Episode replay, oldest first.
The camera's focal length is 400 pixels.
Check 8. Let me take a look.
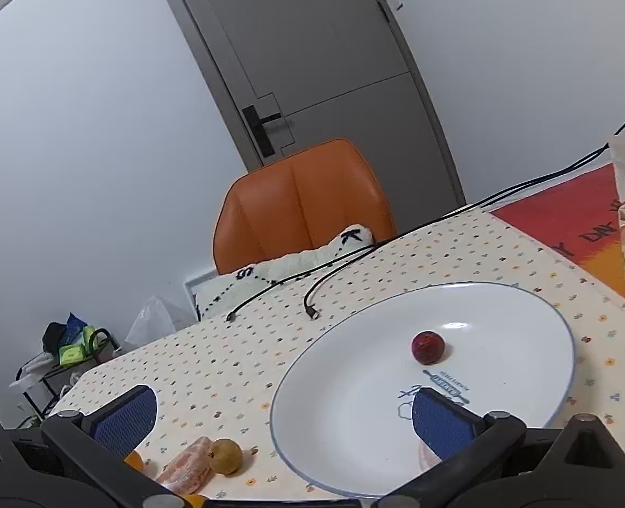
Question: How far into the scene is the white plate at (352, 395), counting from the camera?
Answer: Somewhere near 0.290 m.

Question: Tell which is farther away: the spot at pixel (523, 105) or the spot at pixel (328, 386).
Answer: Farther: the spot at pixel (523, 105)

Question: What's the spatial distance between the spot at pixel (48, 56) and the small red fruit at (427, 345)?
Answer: Straight line: 2.080 m.

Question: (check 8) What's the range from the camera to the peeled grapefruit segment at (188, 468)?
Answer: Estimated at 0.257 m.

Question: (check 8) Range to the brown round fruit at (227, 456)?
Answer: It's roughly 0.259 m from the lens.

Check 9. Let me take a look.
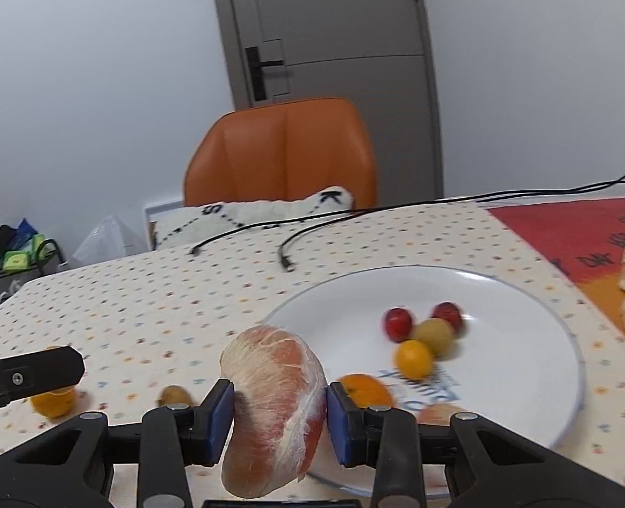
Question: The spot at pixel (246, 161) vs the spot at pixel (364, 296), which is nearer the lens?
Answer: That would be the spot at pixel (364, 296).

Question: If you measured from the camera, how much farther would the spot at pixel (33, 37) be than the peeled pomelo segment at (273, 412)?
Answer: Roughly 1.196 m farther from the camera.

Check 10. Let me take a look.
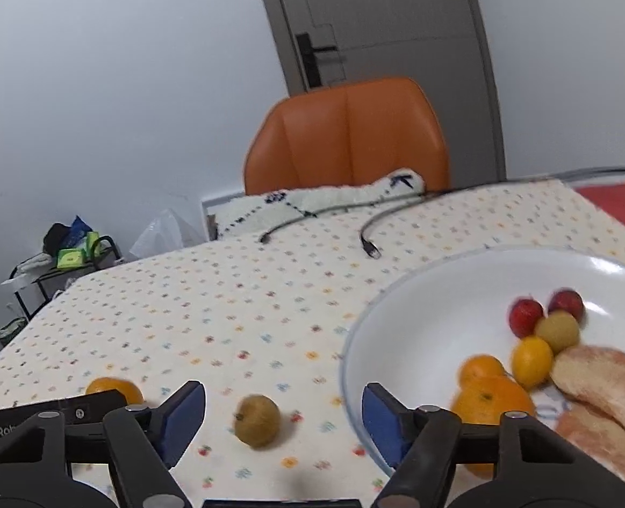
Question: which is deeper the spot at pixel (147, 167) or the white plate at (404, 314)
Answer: The spot at pixel (147, 167) is more distant.

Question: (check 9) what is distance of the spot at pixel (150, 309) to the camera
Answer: 0.388 m or so.

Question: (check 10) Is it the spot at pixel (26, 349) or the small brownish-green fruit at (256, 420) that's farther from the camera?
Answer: The farther one is the spot at pixel (26, 349).

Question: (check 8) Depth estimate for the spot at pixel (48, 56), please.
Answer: Roughly 1.469 m.

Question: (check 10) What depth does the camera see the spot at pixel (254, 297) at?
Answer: It's 0.358 m away.

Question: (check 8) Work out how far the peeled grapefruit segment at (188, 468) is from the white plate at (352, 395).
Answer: About 0.137 m, straight-line.

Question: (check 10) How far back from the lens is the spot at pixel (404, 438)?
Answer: Depth: 0.087 m.

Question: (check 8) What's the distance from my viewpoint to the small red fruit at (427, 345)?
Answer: Maybe 0.286 m.

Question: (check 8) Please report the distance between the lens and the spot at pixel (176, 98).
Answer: Roughly 1.608 m.

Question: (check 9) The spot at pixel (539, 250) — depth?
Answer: 0.400 m from the camera.

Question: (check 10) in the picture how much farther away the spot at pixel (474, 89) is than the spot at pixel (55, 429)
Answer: Roughly 1.459 m.

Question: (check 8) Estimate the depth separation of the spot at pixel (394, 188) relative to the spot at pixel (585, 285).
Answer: Around 1.501 m deeper.

